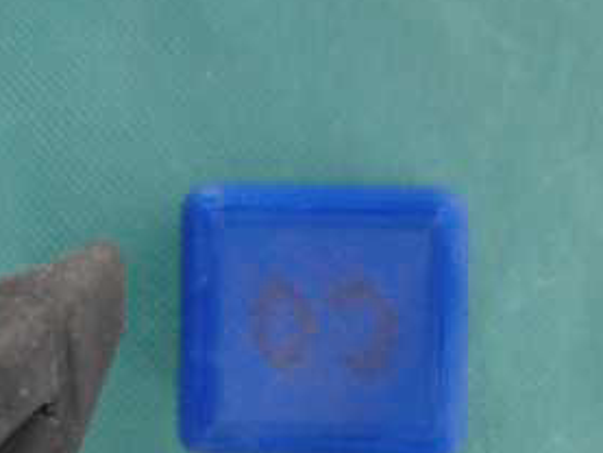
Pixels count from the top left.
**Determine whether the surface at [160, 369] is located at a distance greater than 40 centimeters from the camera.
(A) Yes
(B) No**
B

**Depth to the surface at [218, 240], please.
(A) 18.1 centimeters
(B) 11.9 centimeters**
A

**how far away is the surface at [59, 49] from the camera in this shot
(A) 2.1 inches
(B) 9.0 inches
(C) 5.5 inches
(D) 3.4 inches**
B

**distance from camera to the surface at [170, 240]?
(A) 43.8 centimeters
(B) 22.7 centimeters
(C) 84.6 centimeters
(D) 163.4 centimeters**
B

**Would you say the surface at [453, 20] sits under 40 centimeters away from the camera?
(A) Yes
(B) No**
A

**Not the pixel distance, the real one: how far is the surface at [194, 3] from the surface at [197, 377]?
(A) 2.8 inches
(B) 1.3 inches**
A

